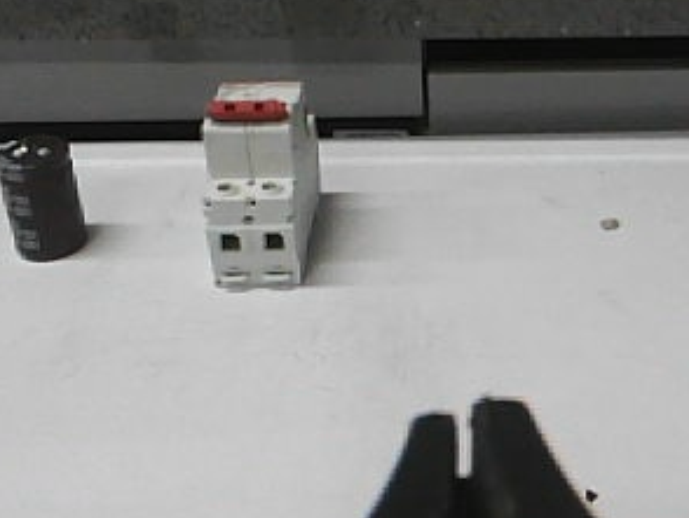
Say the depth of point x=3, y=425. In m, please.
roughly 0.417 m
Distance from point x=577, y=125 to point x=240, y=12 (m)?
roughly 0.178 m
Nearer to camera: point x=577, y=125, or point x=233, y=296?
point x=233, y=296
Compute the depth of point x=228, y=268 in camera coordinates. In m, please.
roughly 0.472 m
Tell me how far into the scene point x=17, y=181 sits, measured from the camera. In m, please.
roughly 0.488 m
